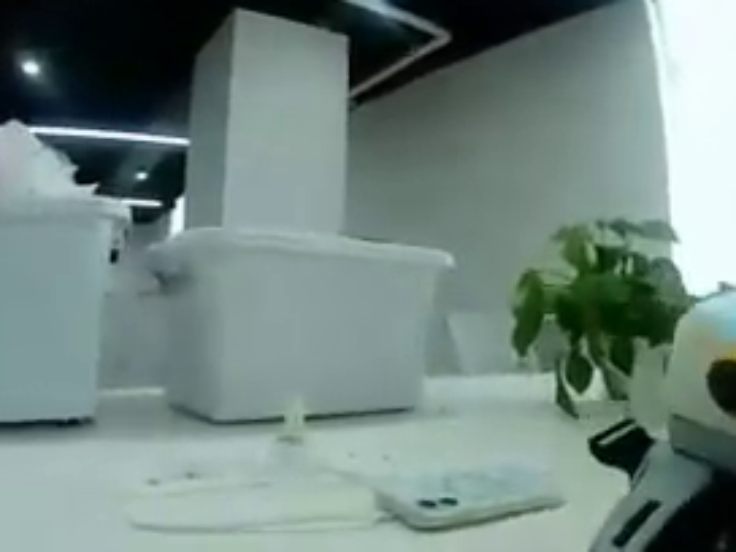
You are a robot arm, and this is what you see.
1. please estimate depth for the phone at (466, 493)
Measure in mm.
Somewhere near 397 millimeters.
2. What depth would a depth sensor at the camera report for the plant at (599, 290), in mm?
Looks like 829 millimeters.
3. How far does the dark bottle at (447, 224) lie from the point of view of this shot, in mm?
I can't tell, because I don't see any dark bottle.
